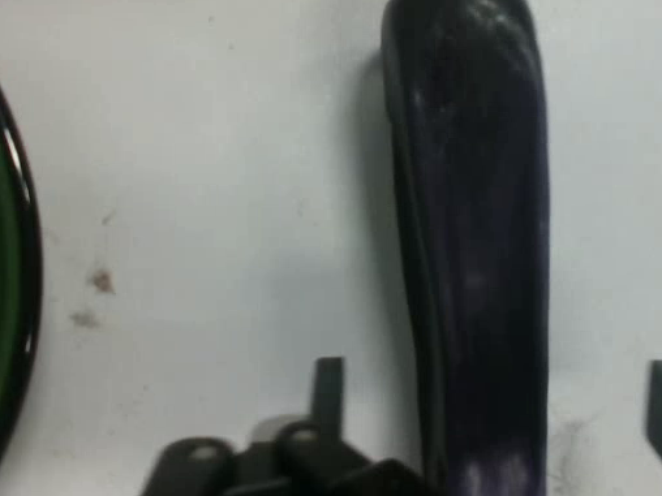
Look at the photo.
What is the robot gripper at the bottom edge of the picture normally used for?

Grasping and holding objects

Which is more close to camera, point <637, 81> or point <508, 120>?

point <508, 120>

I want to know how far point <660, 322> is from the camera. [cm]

23.4

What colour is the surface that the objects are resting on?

The surface is white or pale grey.

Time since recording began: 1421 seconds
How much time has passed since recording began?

1421 seconds have passed since recording began.

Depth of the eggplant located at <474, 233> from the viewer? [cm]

20.9

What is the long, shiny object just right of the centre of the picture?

An eggplant

